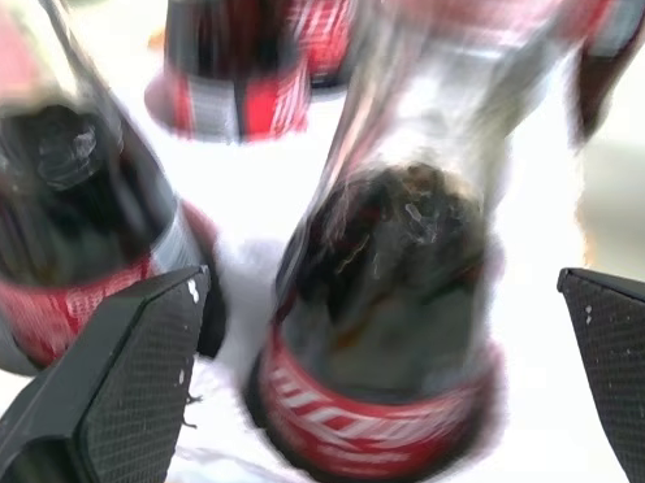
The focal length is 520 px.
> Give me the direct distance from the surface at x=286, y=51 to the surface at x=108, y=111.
The distance separating the surface at x=286, y=51 and the surface at x=108, y=111 is roughly 8.3 cm.
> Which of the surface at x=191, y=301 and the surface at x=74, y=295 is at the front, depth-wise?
Of the surface at x=74, y=295 and the surface at x=191, y=301, the one nearer the lens is the surface at x=191, y=301.
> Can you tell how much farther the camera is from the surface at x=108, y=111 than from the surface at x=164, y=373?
The surface at x=108, y=111 is farther from the camera than the surface at x=164, y=373 by 4.0 cm.
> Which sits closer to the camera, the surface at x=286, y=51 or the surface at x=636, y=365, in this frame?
Checking the surface at x=286, y=51 against the surface at x=636, y=365, the one with less depth is the surface at x=636, y=365.
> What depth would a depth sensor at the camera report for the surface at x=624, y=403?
The surface at x=624, y=403 has a depth from the camera of 8.0 cm.
